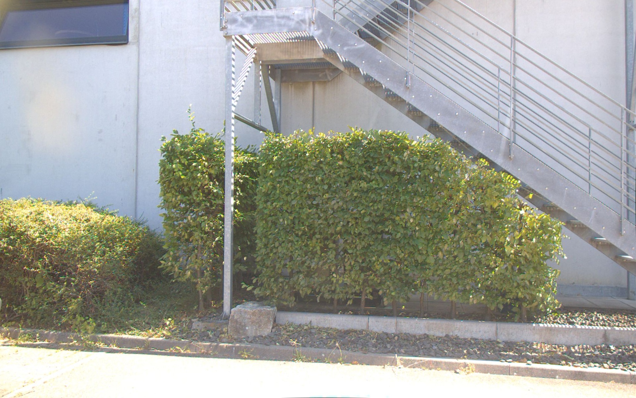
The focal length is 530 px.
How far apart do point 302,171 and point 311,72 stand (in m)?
2.81

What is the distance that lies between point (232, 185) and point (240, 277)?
2079 millimetres

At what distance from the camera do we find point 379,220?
5494 mm

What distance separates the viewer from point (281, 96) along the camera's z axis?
7970mm

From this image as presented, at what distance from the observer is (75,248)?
19.5 feet

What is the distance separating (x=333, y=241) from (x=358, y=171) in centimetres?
76

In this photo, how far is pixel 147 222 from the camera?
838 cm

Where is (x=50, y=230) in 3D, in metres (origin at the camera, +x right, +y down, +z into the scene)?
(-3.04, 0.37, 5.97)

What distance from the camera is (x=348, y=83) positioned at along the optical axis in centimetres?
788

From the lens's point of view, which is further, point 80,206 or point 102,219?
point 80,206

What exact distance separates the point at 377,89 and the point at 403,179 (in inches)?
61.0

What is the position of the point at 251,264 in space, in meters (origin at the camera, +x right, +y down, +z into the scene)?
(-0.97, 0.89, 7.29)

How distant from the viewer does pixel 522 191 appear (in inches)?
239

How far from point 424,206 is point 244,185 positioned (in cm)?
237

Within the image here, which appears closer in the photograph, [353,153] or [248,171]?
[353,153]

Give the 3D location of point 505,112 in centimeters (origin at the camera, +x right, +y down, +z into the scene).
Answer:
(218, -94, 640)

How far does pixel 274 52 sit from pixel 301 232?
245cm

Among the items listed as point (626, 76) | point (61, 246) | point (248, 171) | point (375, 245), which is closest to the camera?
point (375, 245)

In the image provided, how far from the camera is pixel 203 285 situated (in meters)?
5.97

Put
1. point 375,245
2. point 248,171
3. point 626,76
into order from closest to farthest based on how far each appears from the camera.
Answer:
point 375,245
point 248,171
point 626,76

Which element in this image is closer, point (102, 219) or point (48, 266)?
point (48, 266)

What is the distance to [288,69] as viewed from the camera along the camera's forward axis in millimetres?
7958

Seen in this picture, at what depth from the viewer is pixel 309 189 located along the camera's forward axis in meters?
5.66
